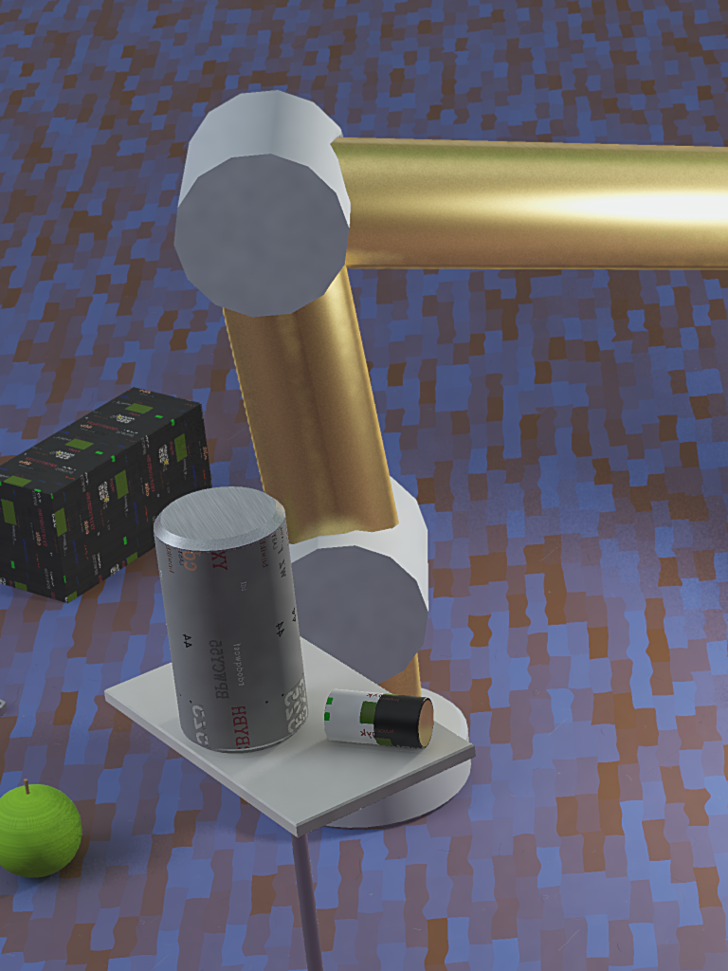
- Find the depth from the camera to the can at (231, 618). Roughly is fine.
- 1.6 m
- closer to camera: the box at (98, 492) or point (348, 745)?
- point (348, 745)
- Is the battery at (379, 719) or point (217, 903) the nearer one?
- the battery at (379, 719)
